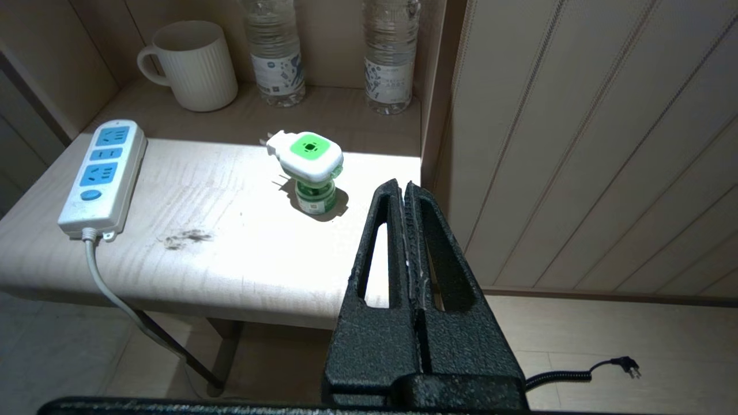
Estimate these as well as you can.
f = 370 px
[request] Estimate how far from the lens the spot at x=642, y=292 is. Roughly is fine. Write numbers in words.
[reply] One thousand five millimetres.
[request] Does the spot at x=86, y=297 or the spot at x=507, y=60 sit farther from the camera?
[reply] The spot at x=507, y=60.
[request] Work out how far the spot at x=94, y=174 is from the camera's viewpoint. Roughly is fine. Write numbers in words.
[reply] Four hundred two millimetres.
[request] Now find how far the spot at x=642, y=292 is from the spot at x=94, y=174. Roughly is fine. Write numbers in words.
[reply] One thousand two hundred forty-three millimetres.
